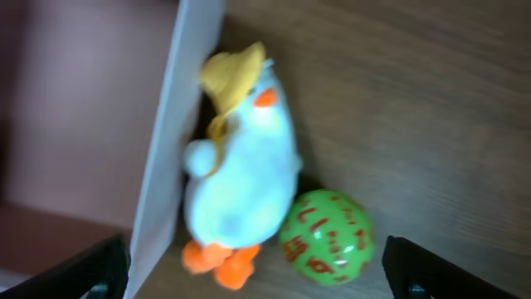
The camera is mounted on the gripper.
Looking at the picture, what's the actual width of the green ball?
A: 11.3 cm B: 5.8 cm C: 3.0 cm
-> B
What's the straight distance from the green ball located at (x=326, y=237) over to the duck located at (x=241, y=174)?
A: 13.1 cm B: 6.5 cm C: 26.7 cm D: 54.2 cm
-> B
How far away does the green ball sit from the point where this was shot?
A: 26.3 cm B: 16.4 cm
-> B
